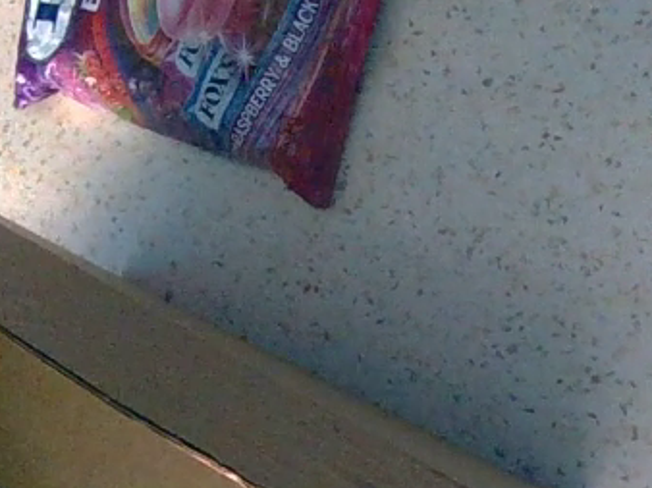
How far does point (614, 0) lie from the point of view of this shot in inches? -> Estimated at 9.4 in.
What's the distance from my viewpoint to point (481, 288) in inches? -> Point (481, 288) sits about 9.9 in away.
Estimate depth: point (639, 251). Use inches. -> Around 8.9 in.
